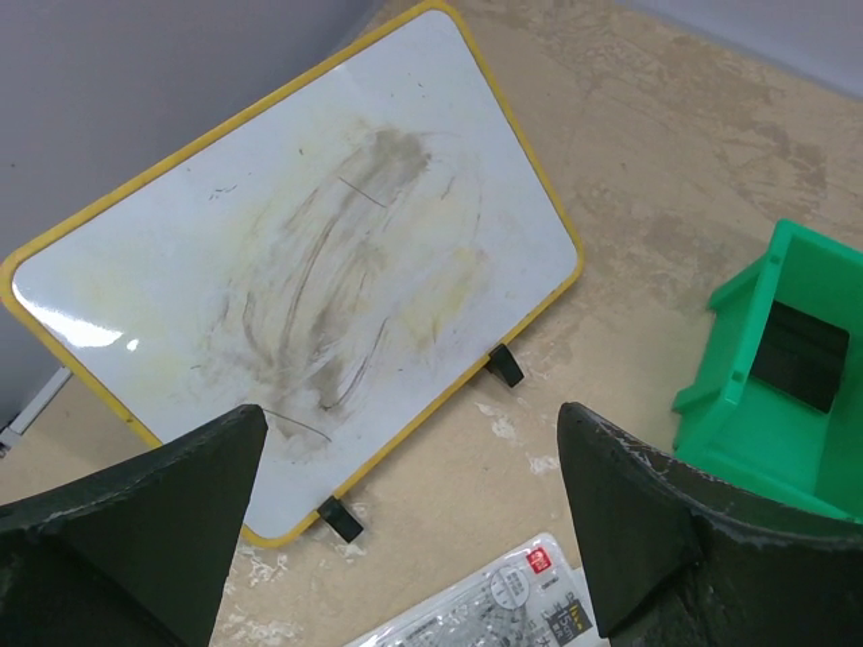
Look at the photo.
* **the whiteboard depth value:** 308 millimetres.
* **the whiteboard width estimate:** 205 millimetres.
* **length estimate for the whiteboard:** 289 millimetres.
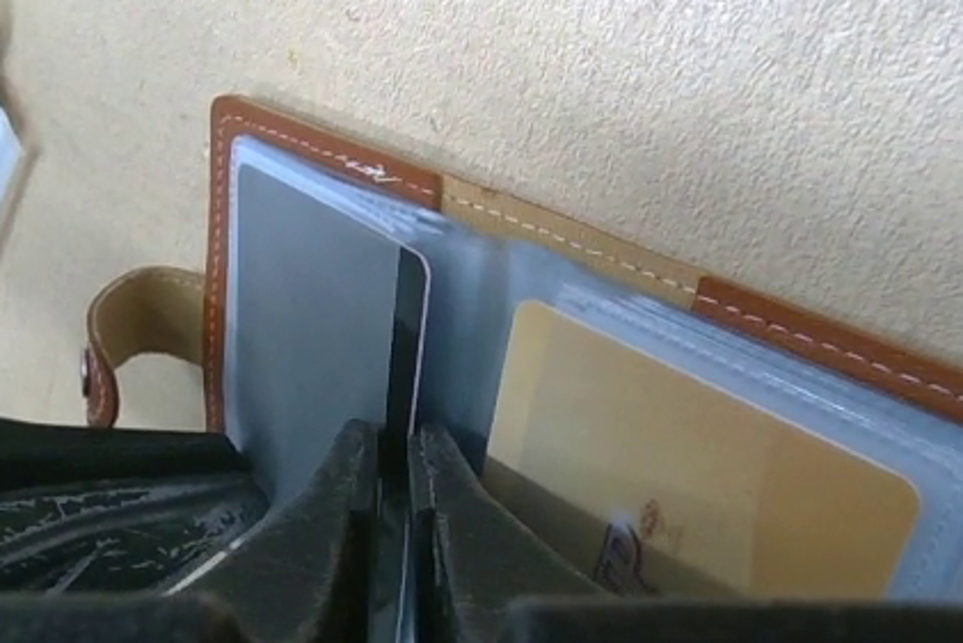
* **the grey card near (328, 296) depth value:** 156 millimetres.
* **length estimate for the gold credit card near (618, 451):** 55 millimetres.
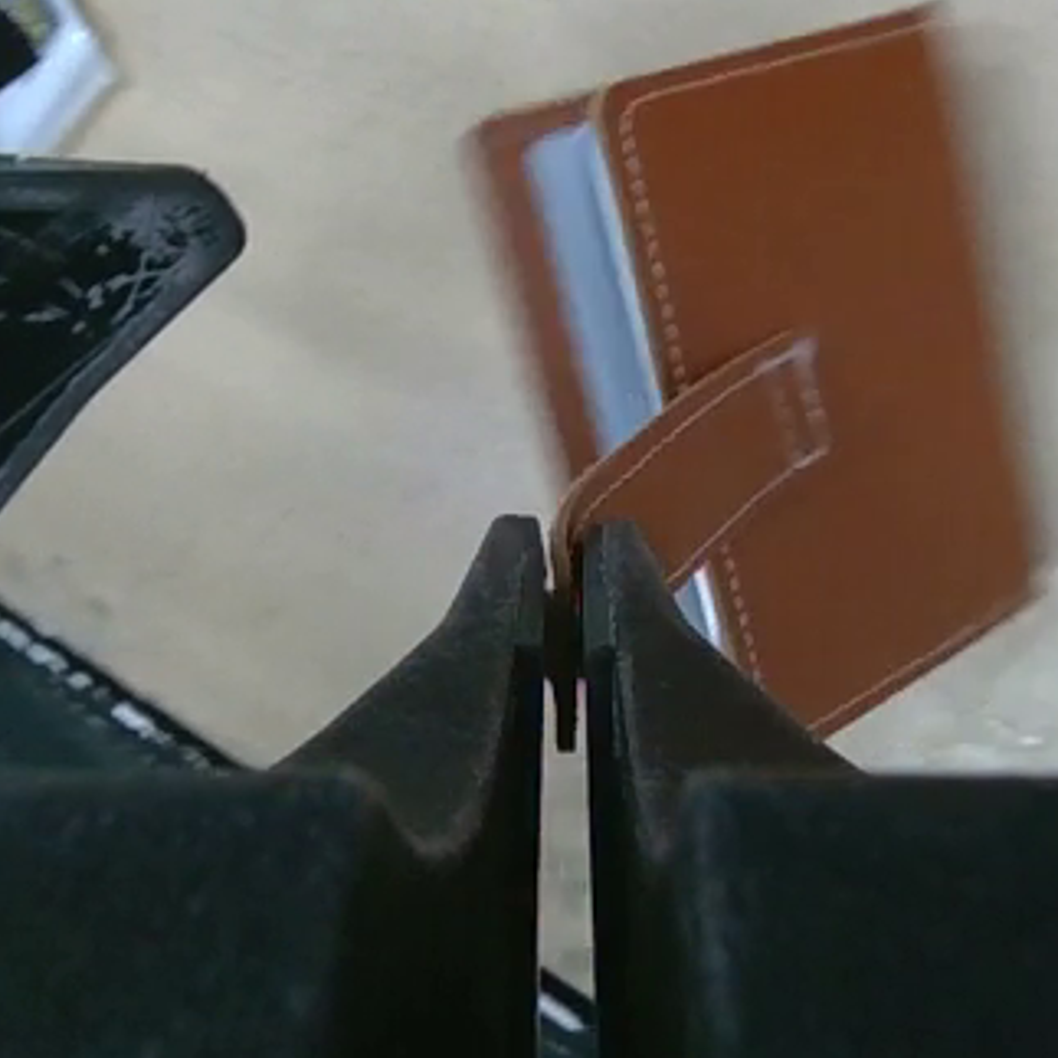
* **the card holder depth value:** 205 millimetres.
